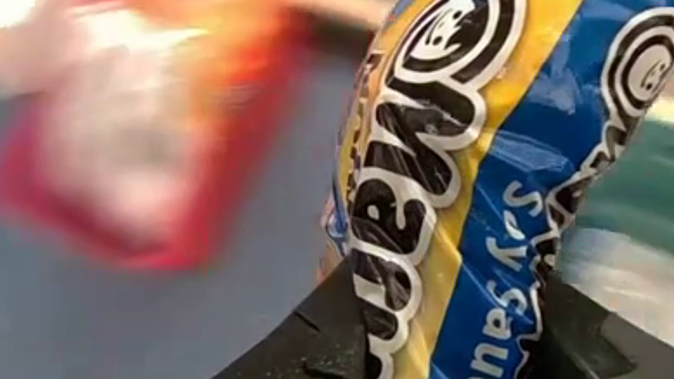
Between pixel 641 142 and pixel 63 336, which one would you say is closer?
pixel 641 142

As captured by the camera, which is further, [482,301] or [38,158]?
[38,158]

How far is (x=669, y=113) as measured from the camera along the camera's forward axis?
0.24 metres

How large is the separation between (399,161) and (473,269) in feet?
0.06

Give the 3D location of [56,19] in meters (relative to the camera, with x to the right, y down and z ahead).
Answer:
(-0.199, -0.121, 0.420)

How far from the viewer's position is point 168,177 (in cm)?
31.5

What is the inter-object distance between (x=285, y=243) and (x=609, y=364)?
0.29 metres

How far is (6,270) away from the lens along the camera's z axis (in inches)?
15.21

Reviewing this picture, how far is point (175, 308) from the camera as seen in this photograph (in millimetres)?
349

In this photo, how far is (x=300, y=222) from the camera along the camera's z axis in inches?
13.77

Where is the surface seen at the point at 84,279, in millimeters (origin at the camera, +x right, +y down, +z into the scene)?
(-158, 57, 371)

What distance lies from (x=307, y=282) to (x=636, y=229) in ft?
0.60

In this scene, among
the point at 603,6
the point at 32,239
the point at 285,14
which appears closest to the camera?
the point at 603,6

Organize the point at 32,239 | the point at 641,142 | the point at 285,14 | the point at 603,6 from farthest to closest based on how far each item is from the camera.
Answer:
the point at 32,239
the point at 285,14
the point at 641,142
the point at 603,6

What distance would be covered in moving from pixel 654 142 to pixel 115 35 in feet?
0.92

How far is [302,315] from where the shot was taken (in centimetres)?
7.5

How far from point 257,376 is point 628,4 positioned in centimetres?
6.2

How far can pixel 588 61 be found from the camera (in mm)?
67

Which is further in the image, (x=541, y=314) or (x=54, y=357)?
(x=54, y=357)

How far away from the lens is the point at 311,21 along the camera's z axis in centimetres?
35.9

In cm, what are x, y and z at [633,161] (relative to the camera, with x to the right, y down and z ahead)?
(14.3, -1.3, 25.8)

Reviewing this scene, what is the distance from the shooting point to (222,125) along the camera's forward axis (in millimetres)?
311

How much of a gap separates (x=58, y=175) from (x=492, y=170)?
0.34 metres
